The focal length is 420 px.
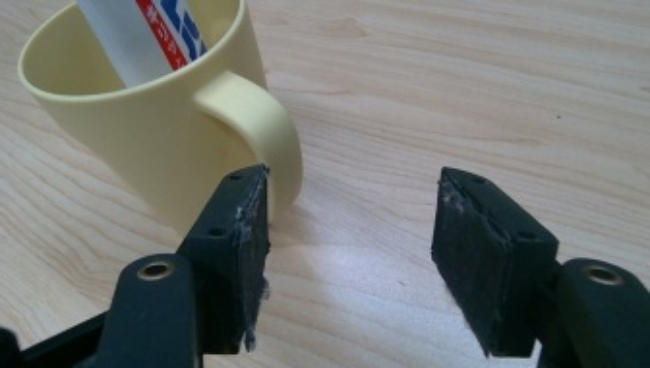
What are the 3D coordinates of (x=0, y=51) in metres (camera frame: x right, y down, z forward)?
(-0.292, -0.119, 0.371)

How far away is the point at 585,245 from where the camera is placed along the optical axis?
185mm

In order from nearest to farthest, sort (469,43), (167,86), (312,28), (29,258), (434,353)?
1. (167,86)
2. (434,353)
3. (29,258)
4. (469,43)
5. (312,28)

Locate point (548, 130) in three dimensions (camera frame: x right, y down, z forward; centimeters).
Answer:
(12.0, -2.9, 22.7)

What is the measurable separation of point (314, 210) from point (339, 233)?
0.020 m

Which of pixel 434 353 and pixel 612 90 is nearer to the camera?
pixel 434 353

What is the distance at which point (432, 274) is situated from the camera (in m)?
0.186

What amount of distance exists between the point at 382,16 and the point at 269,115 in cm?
22.2

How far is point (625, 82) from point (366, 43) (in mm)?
159

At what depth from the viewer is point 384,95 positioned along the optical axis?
0.262m

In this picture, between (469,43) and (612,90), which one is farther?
(469,43)

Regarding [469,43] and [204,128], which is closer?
[204,128]

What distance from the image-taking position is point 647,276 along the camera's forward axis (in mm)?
173

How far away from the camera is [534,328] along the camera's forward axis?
2.97 inches

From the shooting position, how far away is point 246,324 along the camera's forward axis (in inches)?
3.10

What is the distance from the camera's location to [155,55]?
140mm

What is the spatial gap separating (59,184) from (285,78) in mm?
158

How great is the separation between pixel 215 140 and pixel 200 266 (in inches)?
3.47

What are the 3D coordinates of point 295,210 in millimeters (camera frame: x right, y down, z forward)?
(-15, 14, 218)

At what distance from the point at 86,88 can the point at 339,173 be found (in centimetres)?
12.7

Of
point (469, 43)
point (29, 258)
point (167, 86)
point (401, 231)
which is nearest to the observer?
point (167, 86)

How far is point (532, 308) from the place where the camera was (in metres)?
0.075

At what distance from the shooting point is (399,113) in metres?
0.251
